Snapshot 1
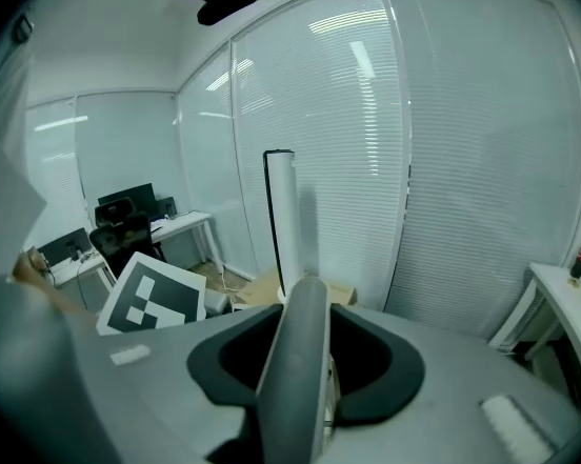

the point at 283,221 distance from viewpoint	30.1 inches
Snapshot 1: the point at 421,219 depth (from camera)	25.4 inches
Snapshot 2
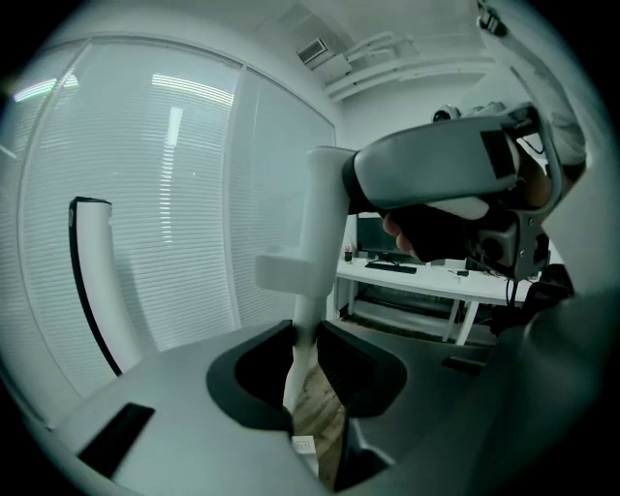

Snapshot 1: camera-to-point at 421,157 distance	21.6 inches
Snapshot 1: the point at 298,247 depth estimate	33.2 inches
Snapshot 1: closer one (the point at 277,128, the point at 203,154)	the point at 277,128
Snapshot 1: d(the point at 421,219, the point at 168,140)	101.7 inches
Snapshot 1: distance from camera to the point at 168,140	61.4 inches
